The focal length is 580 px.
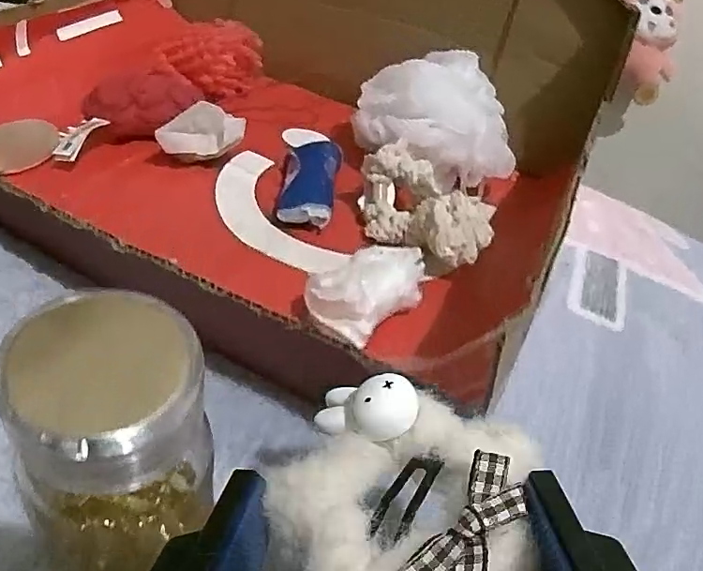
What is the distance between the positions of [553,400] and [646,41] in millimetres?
1001

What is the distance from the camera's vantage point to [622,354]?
0.813ft

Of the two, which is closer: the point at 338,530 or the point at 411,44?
the point at 338,530

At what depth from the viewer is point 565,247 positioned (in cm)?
31.4

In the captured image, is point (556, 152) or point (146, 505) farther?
point (556, 152)

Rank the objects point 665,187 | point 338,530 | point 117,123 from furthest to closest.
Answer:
1. point 665,187
2. point 117,123
3. point 338,530

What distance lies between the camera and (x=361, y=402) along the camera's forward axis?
115 millimetres

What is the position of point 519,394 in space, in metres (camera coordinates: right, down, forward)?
(0.065, 0.042, 0.216)

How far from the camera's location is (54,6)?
0.334 metres

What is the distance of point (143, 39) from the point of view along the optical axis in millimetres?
395

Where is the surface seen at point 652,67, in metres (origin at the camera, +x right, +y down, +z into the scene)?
(0.576, -0.440, 0.964)

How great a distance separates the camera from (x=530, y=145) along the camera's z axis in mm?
363

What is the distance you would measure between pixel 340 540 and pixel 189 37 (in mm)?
353

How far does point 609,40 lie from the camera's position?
0.304 m

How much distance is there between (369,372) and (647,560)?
117 millimetres

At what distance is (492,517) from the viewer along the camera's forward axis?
0.327 feet

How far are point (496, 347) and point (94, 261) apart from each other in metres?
0.145

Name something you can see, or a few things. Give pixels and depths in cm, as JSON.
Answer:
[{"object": "fluffy white scrunchie", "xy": [357, 563], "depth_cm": 10.0}, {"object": "white puff", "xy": [431, 113], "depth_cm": 30.0}]
